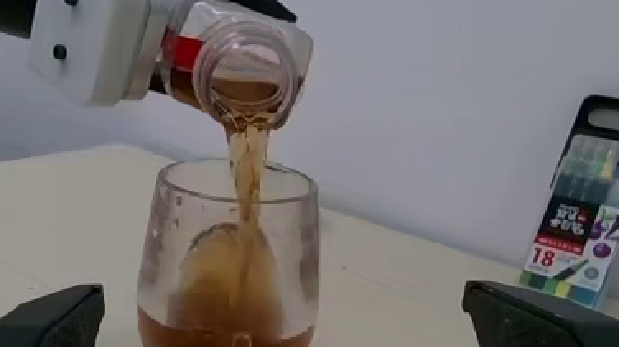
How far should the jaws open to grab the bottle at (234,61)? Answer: It measures about 5.4 cm.
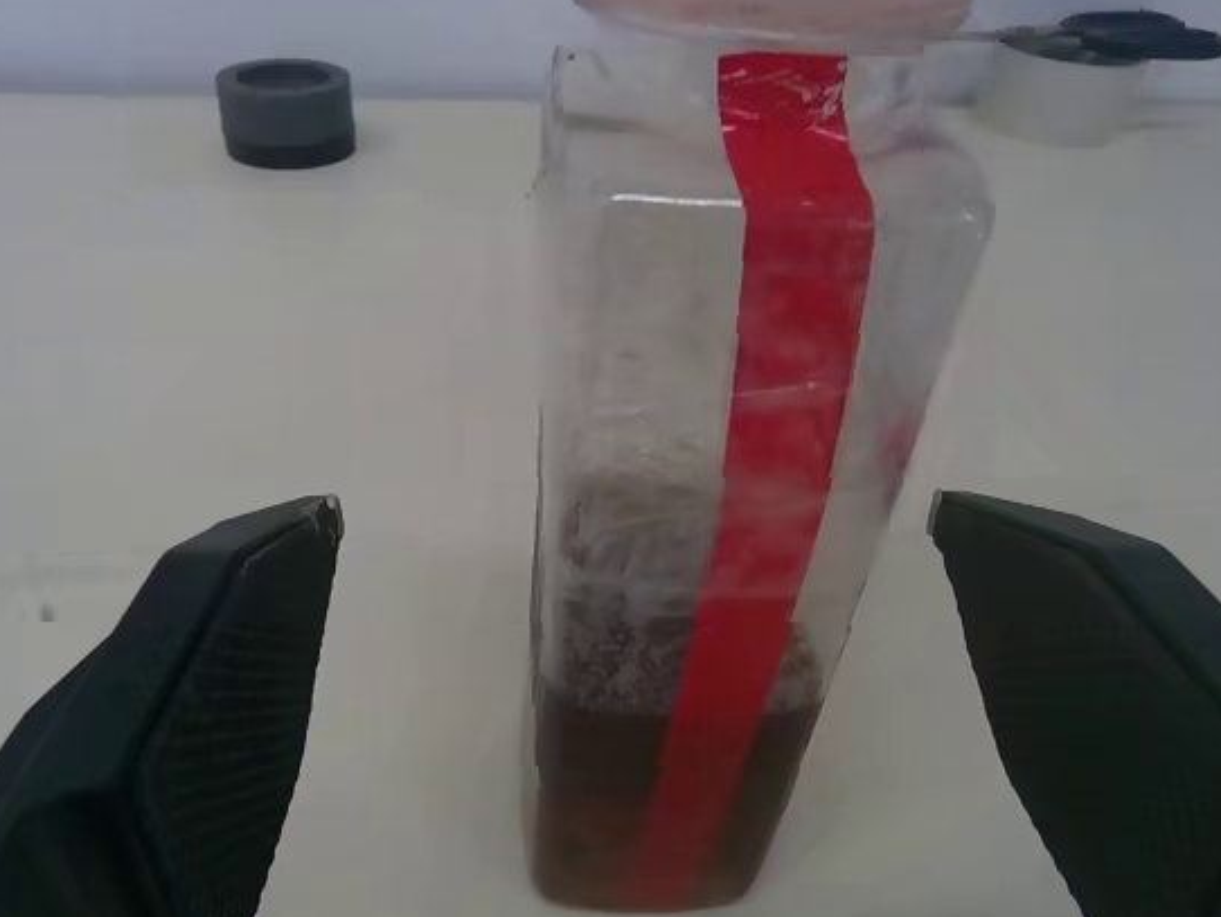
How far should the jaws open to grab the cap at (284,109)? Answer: It measures about 6.1 cm.
